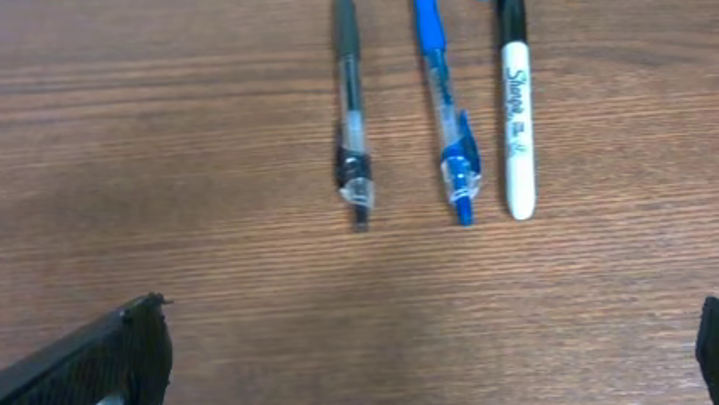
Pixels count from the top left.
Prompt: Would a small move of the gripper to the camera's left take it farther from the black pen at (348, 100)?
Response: no

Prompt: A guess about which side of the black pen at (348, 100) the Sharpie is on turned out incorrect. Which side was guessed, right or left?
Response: left

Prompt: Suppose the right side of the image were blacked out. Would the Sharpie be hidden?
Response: yes

